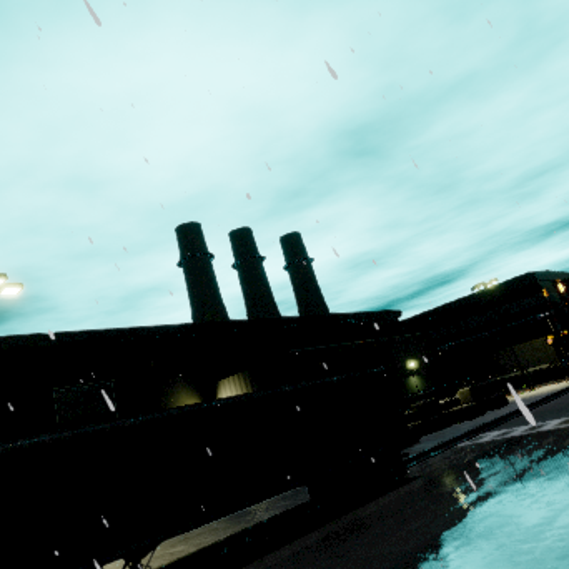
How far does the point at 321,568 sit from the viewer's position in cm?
1192

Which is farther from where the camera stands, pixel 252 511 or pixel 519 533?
pixel 252 511

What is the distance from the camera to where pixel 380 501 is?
17.8 meters

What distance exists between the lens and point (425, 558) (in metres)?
10.8

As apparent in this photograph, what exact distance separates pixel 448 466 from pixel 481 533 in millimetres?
10123

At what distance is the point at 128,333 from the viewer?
107 ft

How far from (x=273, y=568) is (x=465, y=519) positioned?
4.46m

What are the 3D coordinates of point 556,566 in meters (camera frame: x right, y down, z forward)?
(3.96, 4.14, 8.78)

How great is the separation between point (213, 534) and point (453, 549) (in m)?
9.54

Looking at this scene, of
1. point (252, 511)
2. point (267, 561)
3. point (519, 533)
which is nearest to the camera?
point (519, 533)

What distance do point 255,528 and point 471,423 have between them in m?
20.0

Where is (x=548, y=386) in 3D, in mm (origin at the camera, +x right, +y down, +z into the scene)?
(22198, 8495, 49175)

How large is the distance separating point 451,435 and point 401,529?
17.5 metres

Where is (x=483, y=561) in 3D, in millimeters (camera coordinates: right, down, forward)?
(3254, 4605, 9805)

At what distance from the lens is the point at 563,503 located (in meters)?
12.2

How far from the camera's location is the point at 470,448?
24.8m

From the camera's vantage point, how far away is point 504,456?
65.9ft

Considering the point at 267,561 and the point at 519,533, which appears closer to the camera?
the point at 519,533

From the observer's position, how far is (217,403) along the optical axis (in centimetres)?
1506

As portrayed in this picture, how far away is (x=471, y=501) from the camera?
1450 centimetres

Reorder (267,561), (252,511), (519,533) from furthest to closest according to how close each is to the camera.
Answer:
(252,511) → (267,561) → (519,533)

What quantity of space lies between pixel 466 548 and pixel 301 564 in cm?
377
